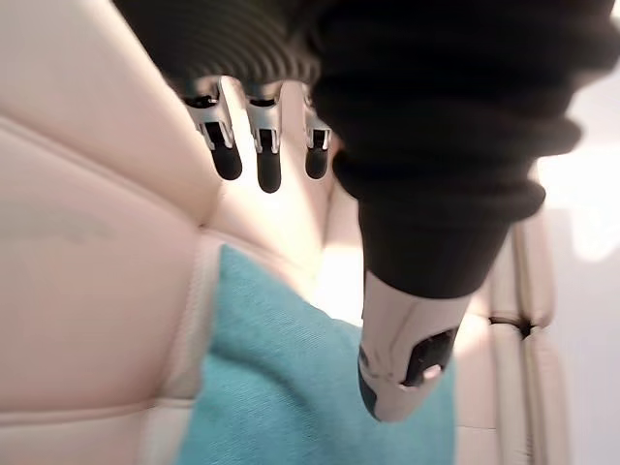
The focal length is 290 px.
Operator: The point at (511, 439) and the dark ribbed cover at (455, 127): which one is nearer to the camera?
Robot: the dark ribbed cover at (455, 127)
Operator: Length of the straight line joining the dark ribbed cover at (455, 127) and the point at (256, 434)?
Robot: around 26.9 cm
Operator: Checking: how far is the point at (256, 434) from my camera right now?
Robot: around 23.9 cm
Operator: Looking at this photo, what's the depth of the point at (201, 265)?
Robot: around 32.2 cm
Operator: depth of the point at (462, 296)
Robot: around 6.4 cm
